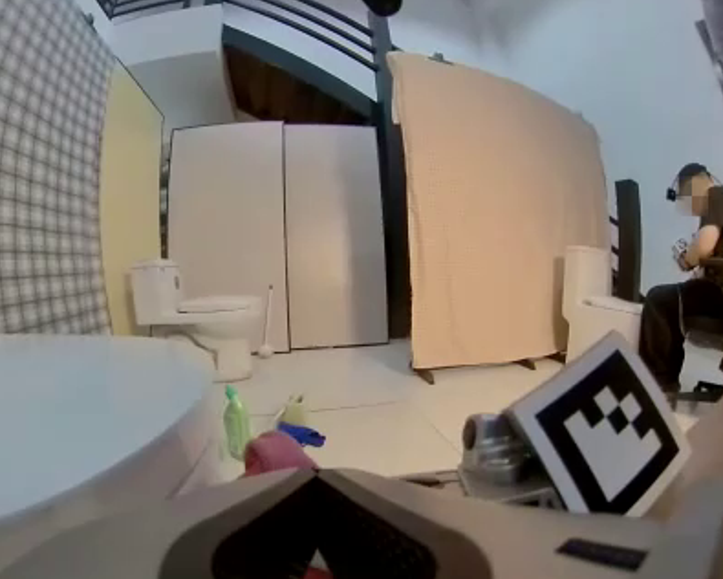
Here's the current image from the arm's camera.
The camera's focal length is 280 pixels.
Comparing the point at column 92, row 257 and the point at column 464, row 193, the more distant object is the point at column 464, row 193.
Of the point at column 518, row 336 and the point at column 328, row 383, the lower depth value goes to the point at column 328, row 383.
The point at column 66, row 314 lies at roughly 0.65 meters from the camera.
In terms of distance to the camera, between the point at column 495, row 193 and the point at column 368, row 231 the larger belongs to the point at column 368, row 231.
